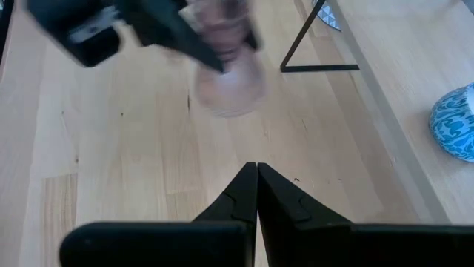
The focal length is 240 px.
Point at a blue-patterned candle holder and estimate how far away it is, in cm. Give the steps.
Pixel: (452, 119)
Edges: (451, 92), (451, 154)
Size in the image = 154 − 92 = 62 px
Actual size ≈ 5.0 cm
Depth = focal length × actual size / size in the image = 240 × 5.0 / 62 = 19.4 cm
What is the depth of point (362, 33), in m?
0.246
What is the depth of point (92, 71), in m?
0.332
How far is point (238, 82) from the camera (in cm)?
19.5
